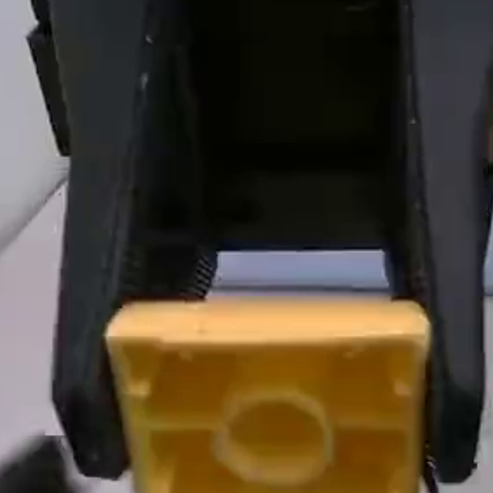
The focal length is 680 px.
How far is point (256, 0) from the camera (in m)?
0.119
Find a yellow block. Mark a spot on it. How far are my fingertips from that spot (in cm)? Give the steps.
Where the fingertips would meet: pixel (314, 466), depth ≈ 9.5 cm
Yellow block: pixel (270, 479), depth ≈ 7.0 cm
Ahead = object depth - fingertip depth = 7.0 - 9.5 = -2.5 cm
Right of the fingertips ≈ -0.5 cm
Down from the fingertips ≈ -0.8 cm
Straight-line distance = sqrt(ahead^2 + right^2 + down^2) = sqrt((-2.5)^2 + (-0.5)^2 + (-0.8)^2) = 2.7 cm
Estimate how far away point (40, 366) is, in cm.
52.2
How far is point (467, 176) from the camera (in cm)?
7.9
